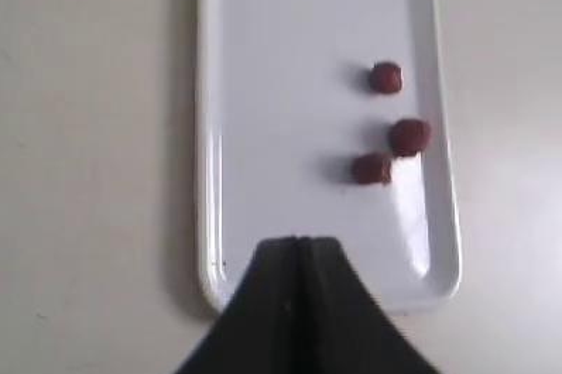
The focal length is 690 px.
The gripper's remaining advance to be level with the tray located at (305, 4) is 14.1 inches.
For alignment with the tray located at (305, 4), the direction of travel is right.
